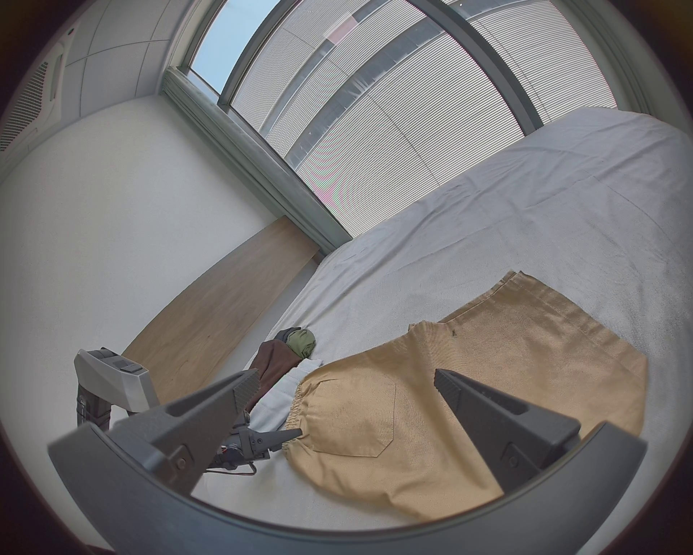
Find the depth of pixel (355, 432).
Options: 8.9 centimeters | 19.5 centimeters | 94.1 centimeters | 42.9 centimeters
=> 19.5 centimeters
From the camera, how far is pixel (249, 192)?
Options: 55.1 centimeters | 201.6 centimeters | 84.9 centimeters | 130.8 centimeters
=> 130.8 centimeters
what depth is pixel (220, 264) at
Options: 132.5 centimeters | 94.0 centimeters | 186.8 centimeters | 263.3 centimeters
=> 94.0 centimeters
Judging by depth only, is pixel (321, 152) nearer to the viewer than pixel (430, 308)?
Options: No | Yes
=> No
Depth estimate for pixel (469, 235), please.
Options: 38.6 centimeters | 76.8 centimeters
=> 38.6 centimeters
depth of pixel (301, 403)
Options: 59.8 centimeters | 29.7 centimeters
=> 29.7 centimeters
